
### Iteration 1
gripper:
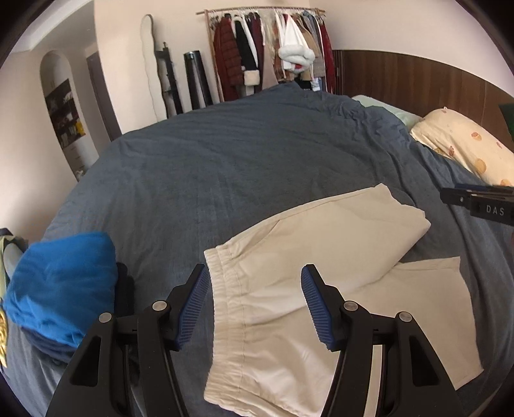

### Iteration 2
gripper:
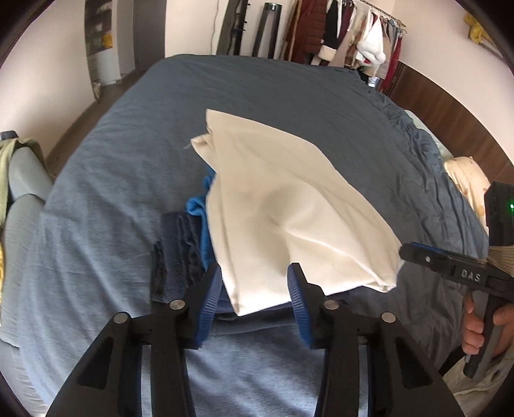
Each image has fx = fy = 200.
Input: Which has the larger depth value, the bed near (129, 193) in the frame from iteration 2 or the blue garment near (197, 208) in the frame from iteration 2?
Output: the bed
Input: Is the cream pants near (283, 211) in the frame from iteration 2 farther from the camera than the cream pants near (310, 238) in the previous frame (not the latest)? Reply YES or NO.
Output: NO
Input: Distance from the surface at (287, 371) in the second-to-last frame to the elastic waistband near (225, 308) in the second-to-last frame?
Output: ~0.110 m
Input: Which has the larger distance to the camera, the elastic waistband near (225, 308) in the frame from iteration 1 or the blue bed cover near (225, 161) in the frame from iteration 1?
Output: the blue bed cover
